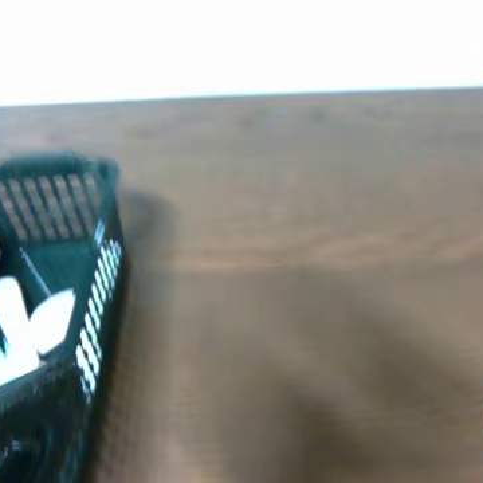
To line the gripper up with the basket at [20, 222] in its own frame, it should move 0.227 m to the left and 0.069 m down.
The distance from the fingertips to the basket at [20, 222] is 0.360 m.
